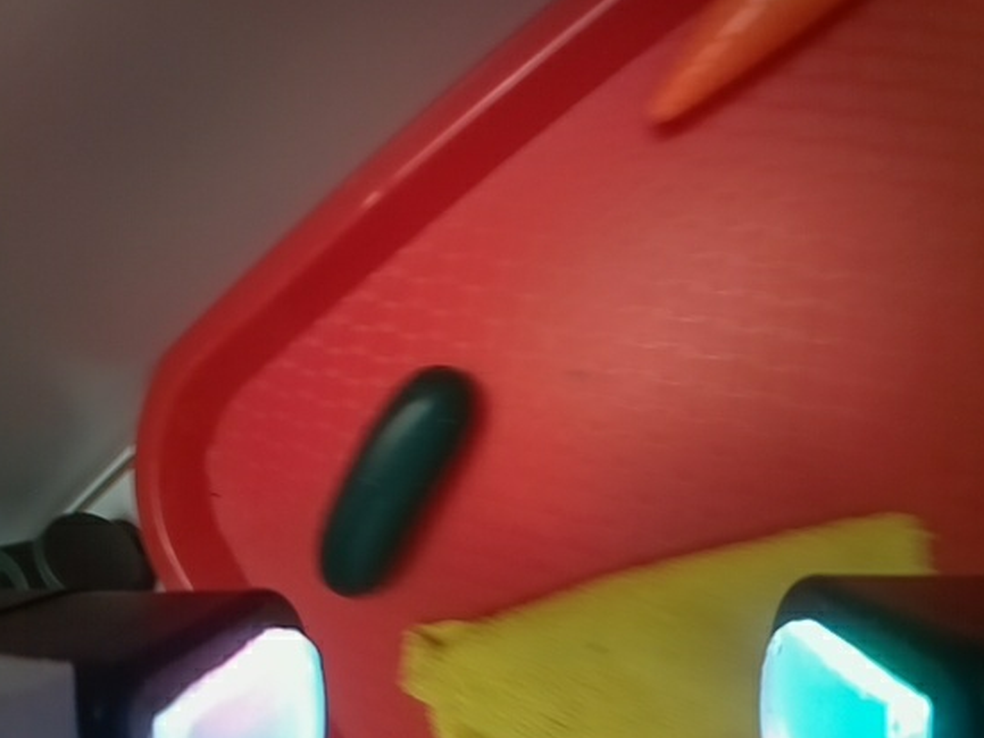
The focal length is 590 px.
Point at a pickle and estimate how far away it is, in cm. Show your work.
Location: (397, 476)
Endpoints: (333, 590), (456, 370)
Size in pixels = √((456 - 333)² + (590 - 370)²) = 252 px
Actual size ≈ 8.0 cm
Distance from the camera = focal length · actual size / size in pixels = 590 · 8.0 / 252 = 18.7 cm
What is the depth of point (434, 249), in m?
0.181
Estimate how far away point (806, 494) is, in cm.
15.6
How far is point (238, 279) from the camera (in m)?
0.198
